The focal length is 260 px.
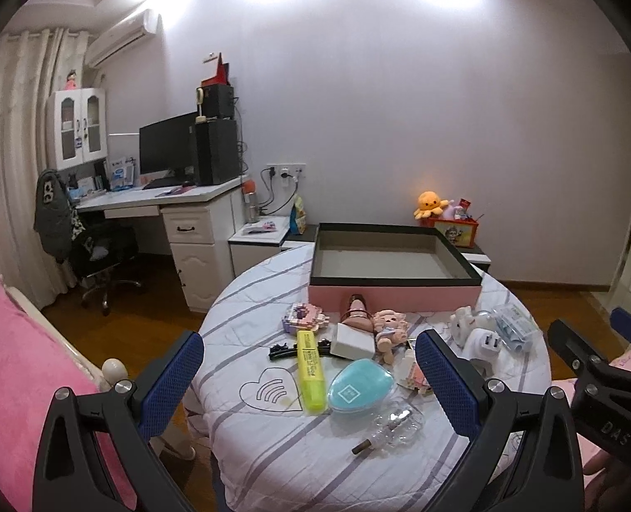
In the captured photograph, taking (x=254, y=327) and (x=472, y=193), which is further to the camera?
(x=472, y=193)

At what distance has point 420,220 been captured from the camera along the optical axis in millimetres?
1450

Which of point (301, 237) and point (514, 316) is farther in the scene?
point (301, 237)

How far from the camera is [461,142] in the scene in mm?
1296

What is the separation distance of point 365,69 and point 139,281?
2.136m

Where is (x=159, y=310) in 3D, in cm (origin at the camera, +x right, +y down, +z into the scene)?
(-102.9, 35.7, 143.2)

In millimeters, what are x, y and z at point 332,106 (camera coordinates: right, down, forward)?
(107, -892, 1338)

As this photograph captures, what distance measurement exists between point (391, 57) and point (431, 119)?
1.503 ft

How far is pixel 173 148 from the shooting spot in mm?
1392

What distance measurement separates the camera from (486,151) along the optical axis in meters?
1.281

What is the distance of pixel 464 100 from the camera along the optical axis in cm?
117.1

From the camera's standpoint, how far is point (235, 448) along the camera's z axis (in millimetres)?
187

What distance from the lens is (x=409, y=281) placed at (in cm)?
35.8

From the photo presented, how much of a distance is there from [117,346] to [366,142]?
6.324ft

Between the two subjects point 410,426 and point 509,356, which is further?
point 509,356

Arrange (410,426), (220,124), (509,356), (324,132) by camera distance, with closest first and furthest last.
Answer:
(410,426)
(509,356)
(220,124)
(324,132)

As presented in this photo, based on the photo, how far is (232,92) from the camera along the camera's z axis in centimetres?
126.4

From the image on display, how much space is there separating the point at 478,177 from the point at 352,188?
0.860 meters

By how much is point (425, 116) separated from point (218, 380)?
63.75 inches

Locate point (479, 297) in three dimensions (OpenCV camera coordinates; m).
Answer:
(0.303, 0.075, 0.397)

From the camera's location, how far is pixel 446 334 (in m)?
0.326

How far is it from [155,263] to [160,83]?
5.125 ft

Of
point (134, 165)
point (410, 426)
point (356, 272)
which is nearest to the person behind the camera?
point (410, 426)
